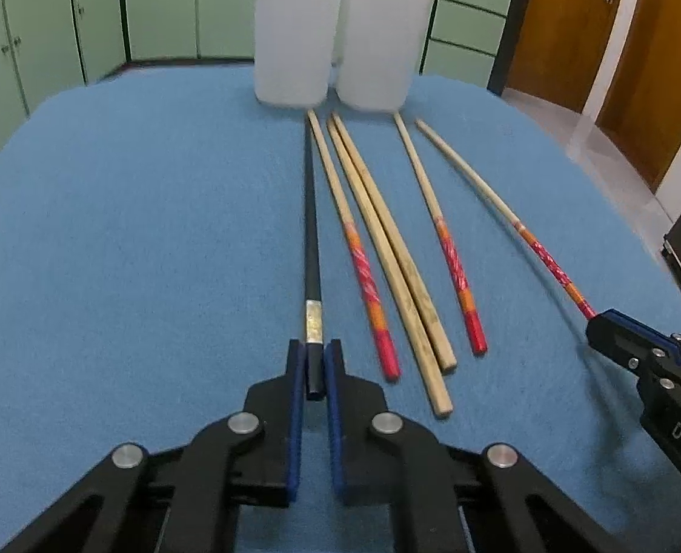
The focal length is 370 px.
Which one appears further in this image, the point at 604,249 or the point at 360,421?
the point at 604,249

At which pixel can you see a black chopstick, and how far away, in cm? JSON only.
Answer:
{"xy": [310, 221], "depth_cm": 19.7}

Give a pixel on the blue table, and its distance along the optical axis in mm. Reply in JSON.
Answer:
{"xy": [100, 258], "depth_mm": 167}

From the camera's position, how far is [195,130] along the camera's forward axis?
0.848 feet

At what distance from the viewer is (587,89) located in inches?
80.88

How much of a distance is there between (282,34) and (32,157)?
235mm

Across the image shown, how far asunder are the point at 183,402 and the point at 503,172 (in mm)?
275

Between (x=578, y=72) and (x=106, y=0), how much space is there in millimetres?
3014

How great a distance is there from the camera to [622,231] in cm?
25.4

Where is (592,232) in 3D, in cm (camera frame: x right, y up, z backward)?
(19.8, 3.2, -24.2)

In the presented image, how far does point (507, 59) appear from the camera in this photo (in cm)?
155.5

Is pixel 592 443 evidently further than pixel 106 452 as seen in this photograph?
Yes

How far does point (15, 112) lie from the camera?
0.93m

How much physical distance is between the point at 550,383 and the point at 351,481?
134 mm

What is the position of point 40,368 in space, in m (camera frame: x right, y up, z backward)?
(-0.132, -0.043, -0.123)

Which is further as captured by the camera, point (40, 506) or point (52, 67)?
point (52, 67)

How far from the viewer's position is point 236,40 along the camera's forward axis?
1.61 m

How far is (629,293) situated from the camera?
0.20 metres

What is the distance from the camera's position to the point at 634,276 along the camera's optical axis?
0.710 ft
